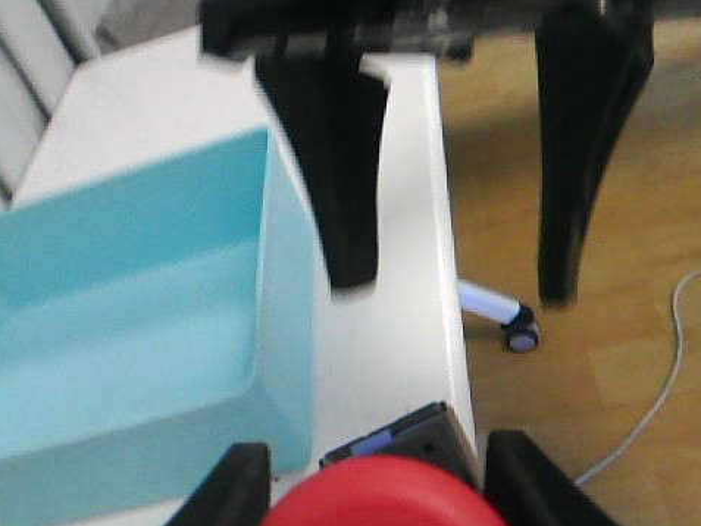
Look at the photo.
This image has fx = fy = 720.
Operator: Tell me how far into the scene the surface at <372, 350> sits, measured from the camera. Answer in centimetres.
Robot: 47.3 centimetres.
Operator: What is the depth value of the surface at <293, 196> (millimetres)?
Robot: 529 millimetres.
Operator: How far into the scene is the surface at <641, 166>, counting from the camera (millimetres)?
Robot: 1569 millimetres.
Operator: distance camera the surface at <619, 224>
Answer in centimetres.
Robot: 149.0 centimetres.
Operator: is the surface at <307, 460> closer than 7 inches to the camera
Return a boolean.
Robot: False
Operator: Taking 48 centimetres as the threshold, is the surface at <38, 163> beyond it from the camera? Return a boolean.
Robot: True
